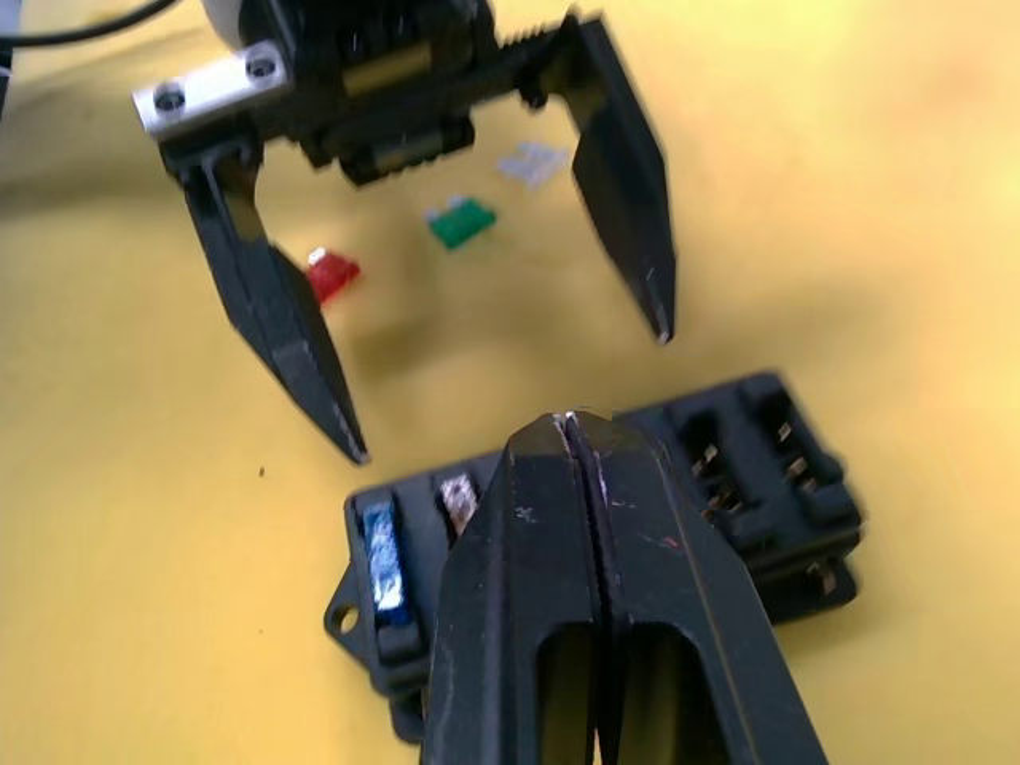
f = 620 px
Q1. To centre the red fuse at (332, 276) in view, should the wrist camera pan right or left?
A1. left

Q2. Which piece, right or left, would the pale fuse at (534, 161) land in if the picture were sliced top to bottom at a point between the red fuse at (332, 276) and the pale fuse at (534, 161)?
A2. right

